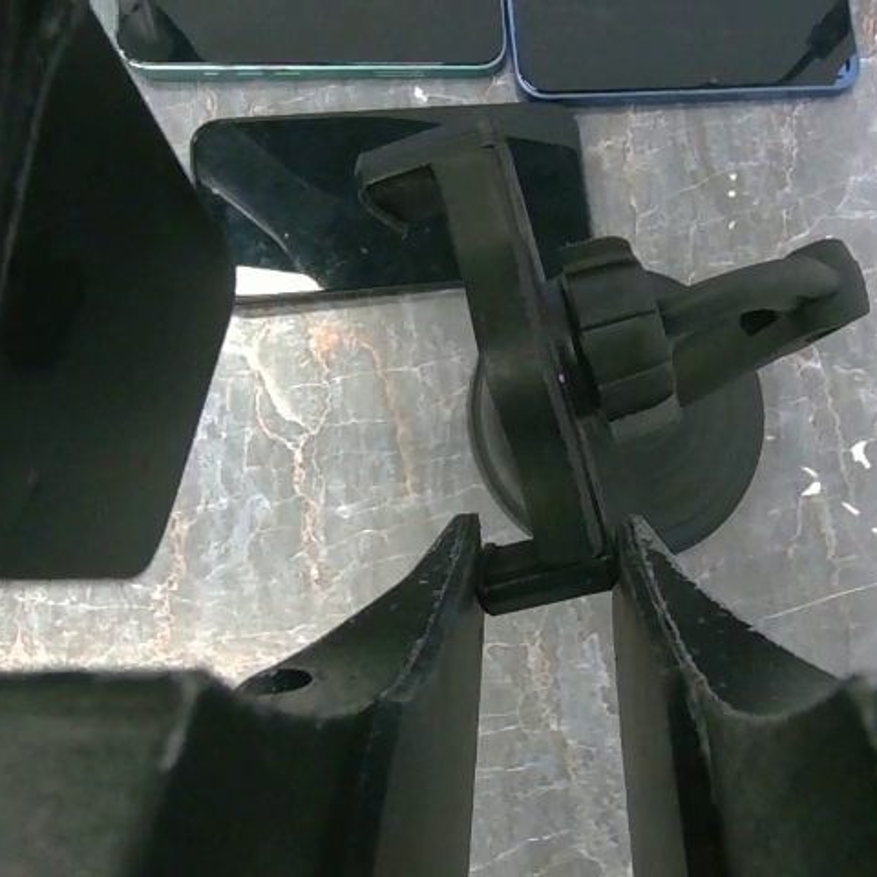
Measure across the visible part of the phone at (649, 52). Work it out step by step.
True size ≈ 14.6 cm
Endpoints: (512, 52), (855, 52)
Size in pixels = 855 − 512 = 343 px
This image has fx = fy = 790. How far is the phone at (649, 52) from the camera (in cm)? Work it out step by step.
Distance = focal length × true size / size in pixels = 790 × 14.6 / 343 = 33.6 cm
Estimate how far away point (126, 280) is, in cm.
11.6
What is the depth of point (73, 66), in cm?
9.5
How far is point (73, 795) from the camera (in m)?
0.031
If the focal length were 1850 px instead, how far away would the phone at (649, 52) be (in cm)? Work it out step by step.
Distance = focal length × true size / size in pixels = 1850 × 14.6 / 343 = 78.7 cm
